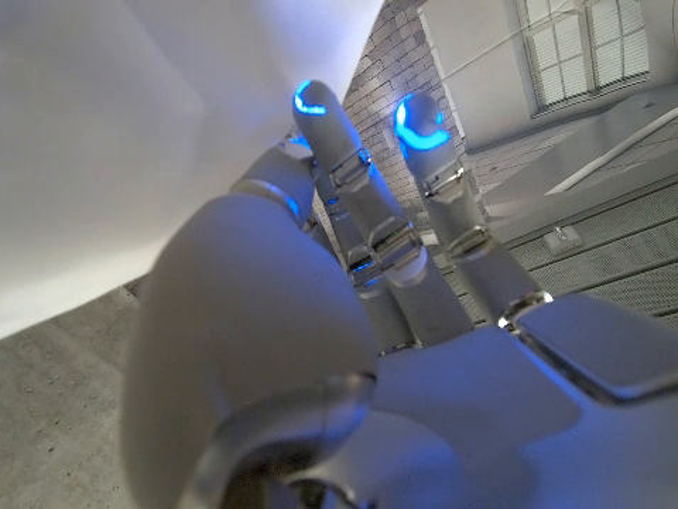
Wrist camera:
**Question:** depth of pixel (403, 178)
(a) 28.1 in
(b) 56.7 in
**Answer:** (a)

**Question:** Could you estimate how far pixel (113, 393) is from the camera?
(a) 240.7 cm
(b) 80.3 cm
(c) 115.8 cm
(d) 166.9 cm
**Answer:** (b)

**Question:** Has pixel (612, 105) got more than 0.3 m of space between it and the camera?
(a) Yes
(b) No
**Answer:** (a)

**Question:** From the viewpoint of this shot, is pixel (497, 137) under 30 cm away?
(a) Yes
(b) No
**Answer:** (b)

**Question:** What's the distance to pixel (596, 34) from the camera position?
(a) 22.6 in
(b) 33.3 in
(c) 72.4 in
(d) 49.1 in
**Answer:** (a)

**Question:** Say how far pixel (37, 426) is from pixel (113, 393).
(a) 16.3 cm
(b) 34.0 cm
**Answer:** (a)

